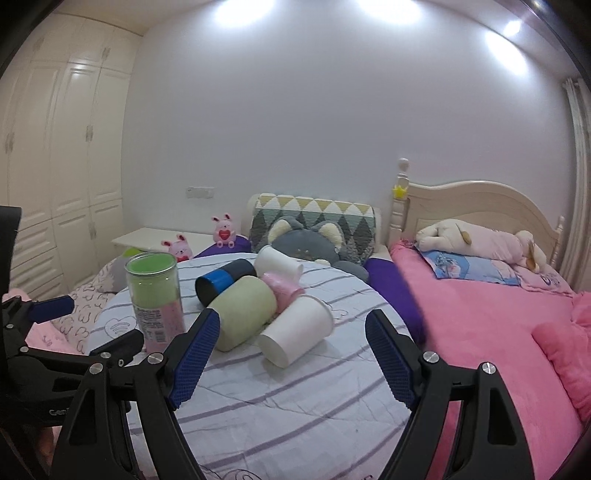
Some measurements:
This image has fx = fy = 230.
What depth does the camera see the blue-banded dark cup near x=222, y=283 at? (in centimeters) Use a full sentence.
Relative to the camera, the blue-banded dark cup near x=222, y=283 sits at a depth of 35.3 cm.
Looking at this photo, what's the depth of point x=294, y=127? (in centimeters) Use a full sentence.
Looking through the camera, point x=294, y=127 is about 116.7 cm away.
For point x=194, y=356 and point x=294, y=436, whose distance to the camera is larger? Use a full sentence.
Depth comparison of point x=194, y=356 and point x=294, y=436: the farther is point x=294, y=436.
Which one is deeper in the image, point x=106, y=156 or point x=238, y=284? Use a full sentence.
Comparing how far point x=238, y=284 and point x=106, y=156 are from the camera, the farther is point x=106, y=156.
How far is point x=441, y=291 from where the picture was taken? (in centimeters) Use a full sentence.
Seen from the camera, point x=441, y=291 lies at a depth of 73.2 cm.
